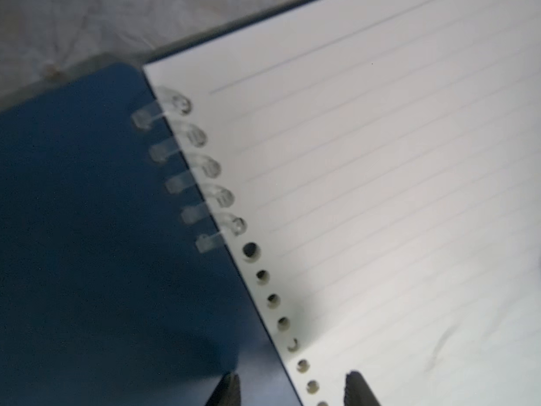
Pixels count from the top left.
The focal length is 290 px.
After a left-right mirror of this image, would the open notebook sit in the right or left half?
A. left
B. right
=> B. right
If I drag the open notebook straight toward the lined page, which way does it move in the image, left or right?
A. right
B. left
=> A. right
Is the pixel column number of the lined page higher than that of the image's centre column?
A. no
B. yes
=> B. yes
